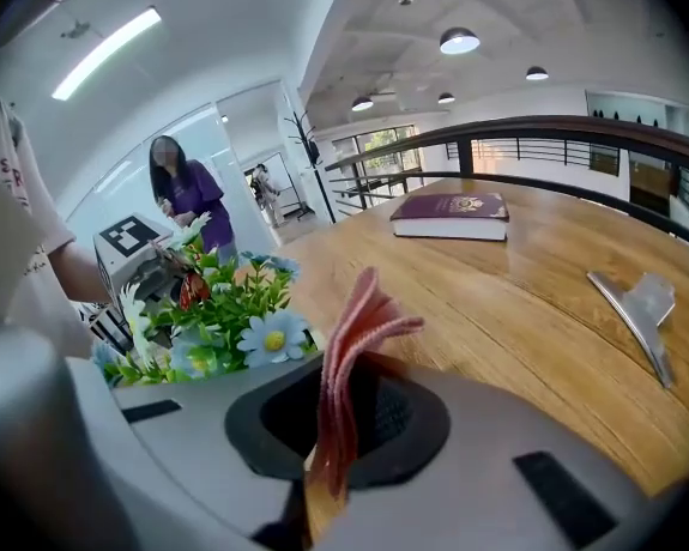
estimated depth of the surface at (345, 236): 0.467 m
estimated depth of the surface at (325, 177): 2.191 m
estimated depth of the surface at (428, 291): 0.231 m
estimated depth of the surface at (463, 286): 0.215 m
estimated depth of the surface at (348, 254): 0.383 m
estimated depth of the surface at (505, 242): 0.246 m
